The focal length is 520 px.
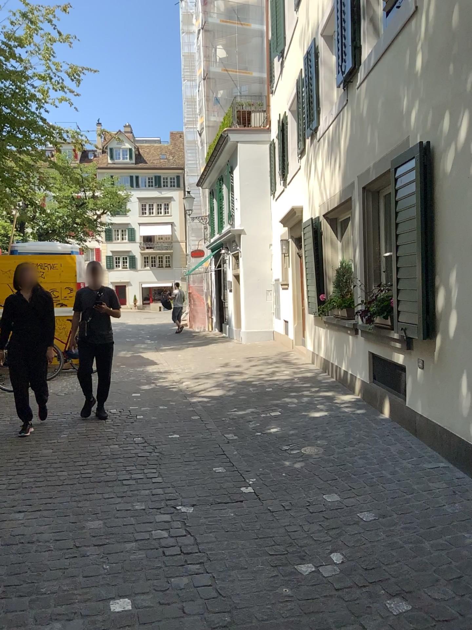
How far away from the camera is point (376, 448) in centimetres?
429

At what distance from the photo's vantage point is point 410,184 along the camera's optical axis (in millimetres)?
4219

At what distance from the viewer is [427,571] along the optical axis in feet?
8.16

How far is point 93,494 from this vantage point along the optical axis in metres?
3.53

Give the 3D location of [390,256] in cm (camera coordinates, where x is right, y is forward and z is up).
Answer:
(137, 468, 51)

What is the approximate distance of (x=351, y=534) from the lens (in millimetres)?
2893

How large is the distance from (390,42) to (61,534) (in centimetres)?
476

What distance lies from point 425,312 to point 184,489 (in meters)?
2.31

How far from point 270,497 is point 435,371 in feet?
5.63

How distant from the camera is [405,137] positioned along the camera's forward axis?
14.3 ft

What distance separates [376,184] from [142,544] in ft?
12.3

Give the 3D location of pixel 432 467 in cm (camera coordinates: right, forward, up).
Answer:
(141, 376, -111)

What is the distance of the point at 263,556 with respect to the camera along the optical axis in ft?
8.82

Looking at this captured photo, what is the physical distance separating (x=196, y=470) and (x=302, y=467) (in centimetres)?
81

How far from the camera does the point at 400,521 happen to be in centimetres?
299

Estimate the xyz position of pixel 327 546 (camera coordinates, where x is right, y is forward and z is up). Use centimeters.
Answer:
(48, 277, -123)

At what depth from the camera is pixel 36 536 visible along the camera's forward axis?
2908 millimetres
